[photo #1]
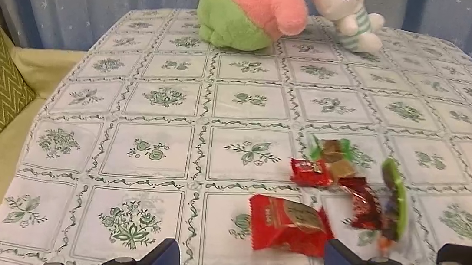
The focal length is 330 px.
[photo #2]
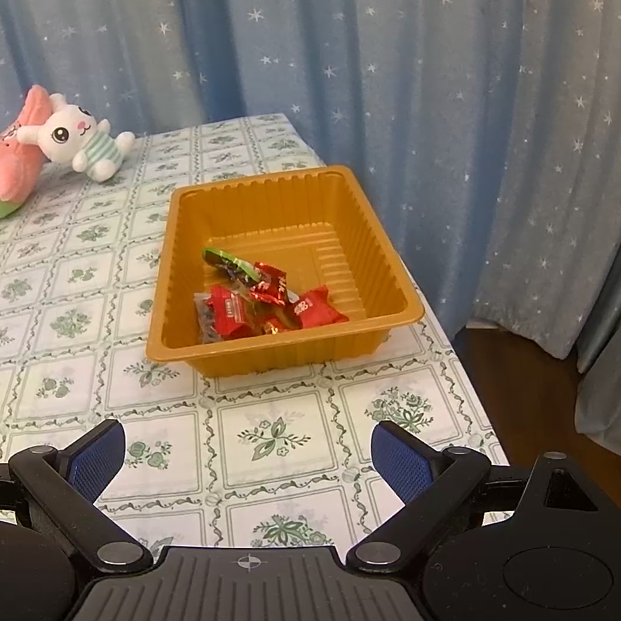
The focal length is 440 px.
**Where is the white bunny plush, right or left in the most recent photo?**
left

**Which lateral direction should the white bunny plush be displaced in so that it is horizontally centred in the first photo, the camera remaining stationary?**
left

